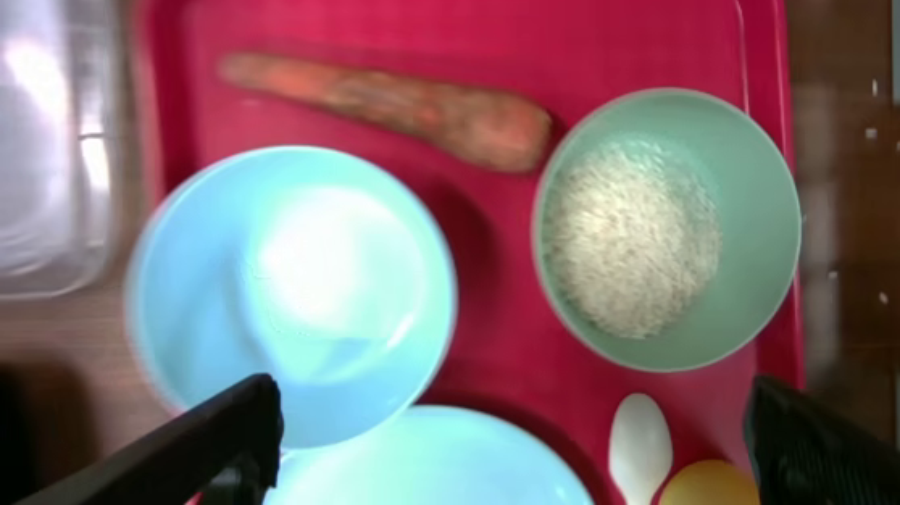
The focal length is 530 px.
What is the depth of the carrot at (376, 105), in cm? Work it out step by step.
Real span ≈ 14.6 cm
Endpoints: (222, 75), (549, 140)
Span in the image = √((549 − 222)² + (140 − 75)²) = 333 px
Distance from the camera = focal length × real span / span in the image = 530 × 14.6 / 333 = 23.2 cm
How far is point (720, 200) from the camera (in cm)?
26.2
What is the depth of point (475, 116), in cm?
22.1
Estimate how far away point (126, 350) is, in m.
0.237
